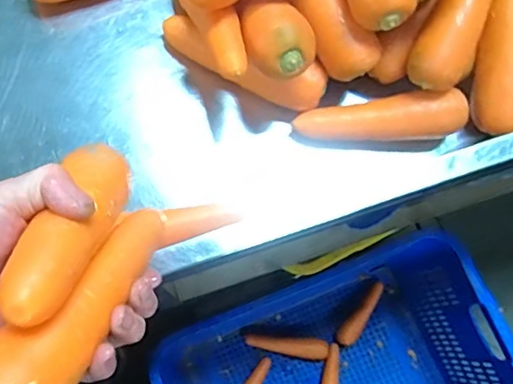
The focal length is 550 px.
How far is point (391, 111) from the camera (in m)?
0.466
